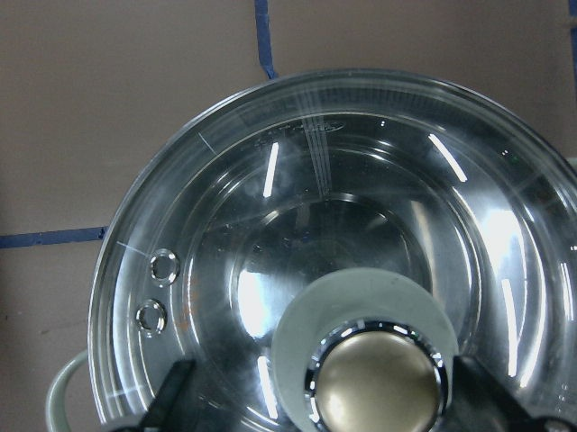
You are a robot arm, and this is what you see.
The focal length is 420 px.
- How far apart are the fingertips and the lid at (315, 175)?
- 13.4 centimeters from the fingertips.
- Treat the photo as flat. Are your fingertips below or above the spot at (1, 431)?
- The fingertips appear above the spot at (1, 431) in the photo.
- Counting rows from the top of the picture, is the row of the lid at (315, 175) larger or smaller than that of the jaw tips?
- The row number is smaller for the lid at (315, 175).
